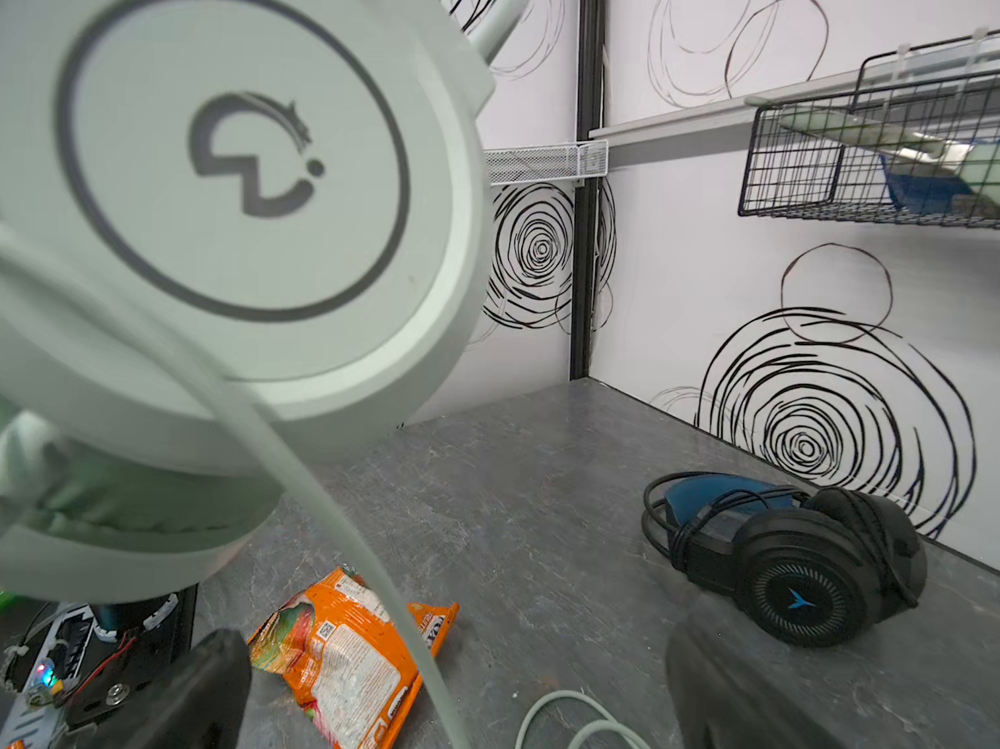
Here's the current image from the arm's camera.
| required gripper move to reach the mint cup at (234, 206) (millimeters; positive means left and up and forward) | [34, 81, 15] |
